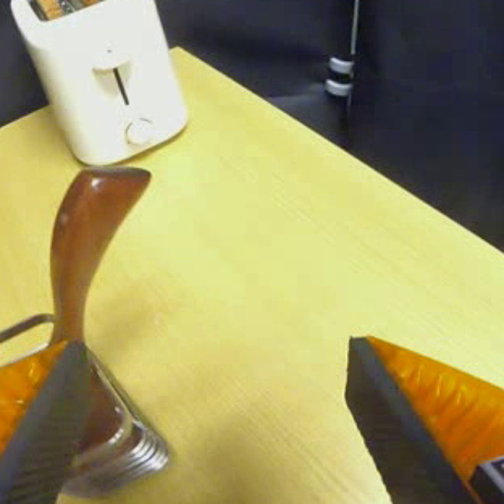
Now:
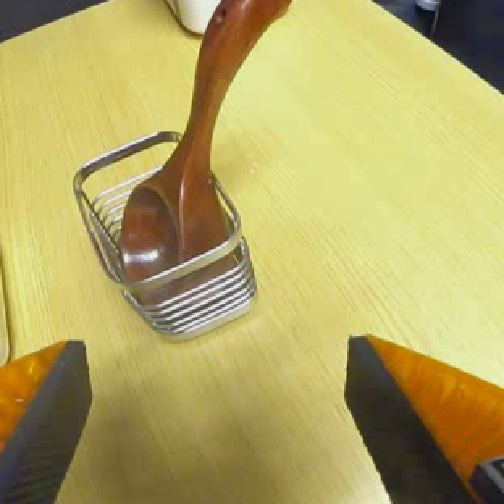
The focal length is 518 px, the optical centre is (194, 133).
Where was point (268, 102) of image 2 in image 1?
[169, 244]
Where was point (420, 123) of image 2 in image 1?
[338, 249]
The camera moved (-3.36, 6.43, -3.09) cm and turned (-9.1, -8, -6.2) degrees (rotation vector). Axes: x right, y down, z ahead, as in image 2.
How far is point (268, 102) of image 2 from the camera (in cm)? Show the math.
Same point in image 1: (169, 244)
Lens distortion: too large to triangulate
Depth by eye ≈ 45.6 cm
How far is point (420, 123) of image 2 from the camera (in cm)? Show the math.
Same point in image 1: (338, 249)
Lens distortion: too large to triangulate
Depth by eye ≈ 40.0 cm
